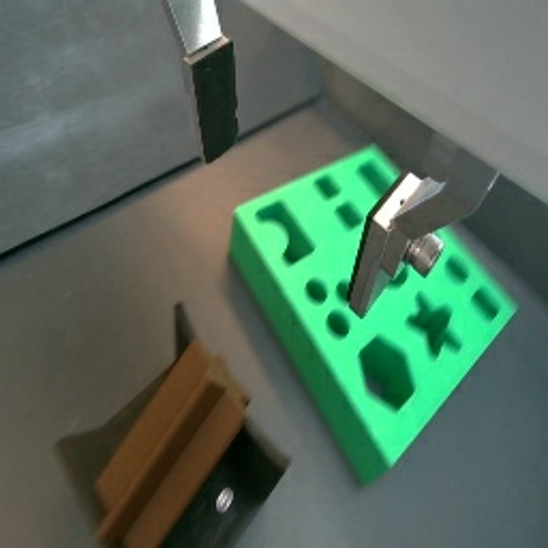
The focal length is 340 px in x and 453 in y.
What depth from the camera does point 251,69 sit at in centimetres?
49.6

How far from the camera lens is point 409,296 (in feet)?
1.13

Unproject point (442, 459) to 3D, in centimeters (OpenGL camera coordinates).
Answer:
(16.9, -13.5, -32.0)

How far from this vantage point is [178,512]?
0.20m

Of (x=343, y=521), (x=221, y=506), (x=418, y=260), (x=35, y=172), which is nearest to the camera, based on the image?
(x=418, y=260)

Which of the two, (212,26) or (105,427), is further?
(105,427)

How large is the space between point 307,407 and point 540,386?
292mm

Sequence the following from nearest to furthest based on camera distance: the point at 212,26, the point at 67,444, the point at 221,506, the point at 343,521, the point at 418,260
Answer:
the point at 418,260
the point at 212,26
the point at 67,444
the point at 221,506
the point at 343,521

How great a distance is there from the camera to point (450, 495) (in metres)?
0.30

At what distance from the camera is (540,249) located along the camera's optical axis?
0.44 meters

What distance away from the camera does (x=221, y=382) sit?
0.686 feet

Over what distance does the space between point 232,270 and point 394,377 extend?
0.19m

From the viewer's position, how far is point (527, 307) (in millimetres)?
447

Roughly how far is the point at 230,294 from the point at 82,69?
24.2 centimetres

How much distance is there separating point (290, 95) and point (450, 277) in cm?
32.9

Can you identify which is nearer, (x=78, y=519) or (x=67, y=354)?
(x=78, y=519)

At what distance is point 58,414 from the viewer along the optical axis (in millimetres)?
269

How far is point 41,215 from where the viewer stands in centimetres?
33.5

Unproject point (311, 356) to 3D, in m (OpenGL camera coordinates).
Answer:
(0.040, -0.056, -0.304)

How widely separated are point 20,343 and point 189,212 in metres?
0.19

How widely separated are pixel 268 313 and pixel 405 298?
141mm

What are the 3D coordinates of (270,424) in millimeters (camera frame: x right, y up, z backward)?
(3, -103, -302)

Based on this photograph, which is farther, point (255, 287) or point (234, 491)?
point (255, 287)
